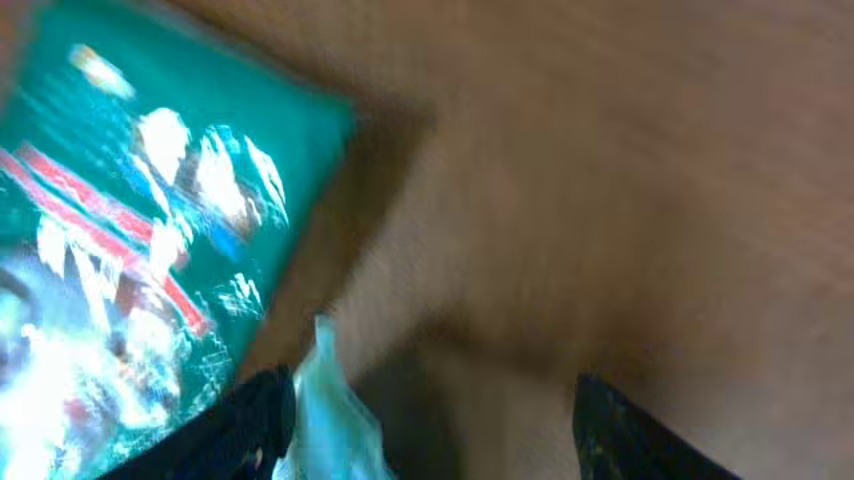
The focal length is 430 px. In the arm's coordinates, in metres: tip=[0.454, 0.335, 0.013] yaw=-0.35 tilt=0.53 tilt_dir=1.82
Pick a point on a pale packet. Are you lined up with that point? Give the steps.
Pale packet: pixel (339, 427)
Where the gripper would land: (446, 371)
Gap right in the image: about -0.018 m
Gap up in the image: about -0.008 m
Image right, in the arm's axes = (cos(yaw), sin(yaw)) = (cos(-0.35), sin(-0.35)) = (0.939, -0.343)
Image up, in the arm's axes = (-sin(yaw), cos(yaw)) = (0.343, 0.939)
Move = gap right * image right + gap up * image up = -0.018 * (0.939, -0.343) + (-0.008) * (0.343, 0.939) = (-0.020, -0.001) m
Target = tip + move = (0.454, 0.335) + (-0.020, -0.001) = (0.434, 0.334) m
Length of the move = sqrt((-0.020)^2 + (-0.001)^2) = 0.02002 m
Lined up (within 0.02 m)? 0.02002 >= 0.02, so no
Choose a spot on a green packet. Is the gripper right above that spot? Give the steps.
Green packet: pixel (147, 227)
Where the gripper would land: (446, 371)
Gap right in the image: about -0.085 m
Gap up in the image: about 0.037 m
Image right, in the arm's axes = (cos(yaw), sin(yaw)) = (cos(-0.35), sin(-0.35)) = (0.939, -0.343)
Image up, in the arm's axes = (-sin(yaw), cos(yaw)) = (0.343, 0.939)
Move = gap right * image right + gap up * image up = -0.085 * (0.939, -0.343) + 0.037 * (0.343, 0.939) = (-0.067, 0.064) m
Target = tip + move = (0.454, 0.335) + (-0.067, 0.064) = (0.387, 0.399) m
Length of the move = sqrt((-0.067)^2 + 0.064^2) = 0.093 m
Lined up (within 0.02 m)? 0.093 >= 0.02, so no
